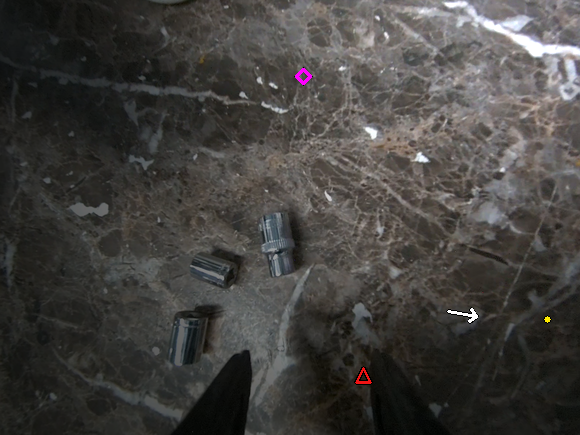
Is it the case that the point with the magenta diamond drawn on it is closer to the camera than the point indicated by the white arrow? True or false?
False
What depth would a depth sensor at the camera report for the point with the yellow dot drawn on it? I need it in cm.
Approximately 9.9 cm
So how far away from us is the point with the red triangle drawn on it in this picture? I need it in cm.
Approximately 11.4 cm
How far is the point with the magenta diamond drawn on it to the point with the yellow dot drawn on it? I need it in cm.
Approximately 16.6 cm
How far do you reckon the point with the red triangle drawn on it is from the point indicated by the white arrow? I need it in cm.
Approximately 5.9 cm
